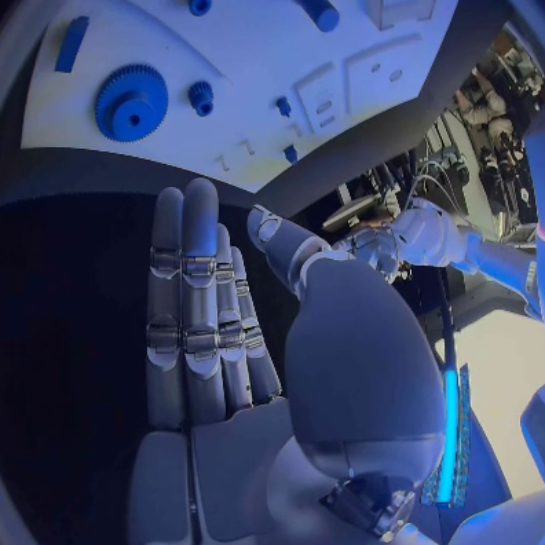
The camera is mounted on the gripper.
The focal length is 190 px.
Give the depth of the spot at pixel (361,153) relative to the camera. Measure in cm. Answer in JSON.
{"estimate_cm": 44.2}
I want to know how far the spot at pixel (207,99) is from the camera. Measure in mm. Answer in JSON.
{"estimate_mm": 128}
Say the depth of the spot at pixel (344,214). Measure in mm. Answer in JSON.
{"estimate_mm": 1551}
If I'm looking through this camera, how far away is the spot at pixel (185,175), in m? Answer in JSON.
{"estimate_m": 0.241}
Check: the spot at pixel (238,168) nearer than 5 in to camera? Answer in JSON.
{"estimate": false}
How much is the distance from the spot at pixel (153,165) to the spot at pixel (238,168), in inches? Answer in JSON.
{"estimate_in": 5.5}
